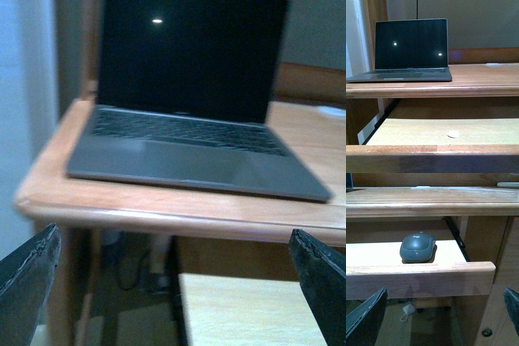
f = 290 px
how much do we shift the wrist sideways to center the fingers on the laptop at pixel (189, 140)
Answer in cm. Return JSON. Positive means right.
=> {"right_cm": 4.8}
Tell me the along-axis distance from the gripper's tips to the laptop at pixel (189, 140). Answer in cm. Return JSON.
=> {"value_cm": 29.8}
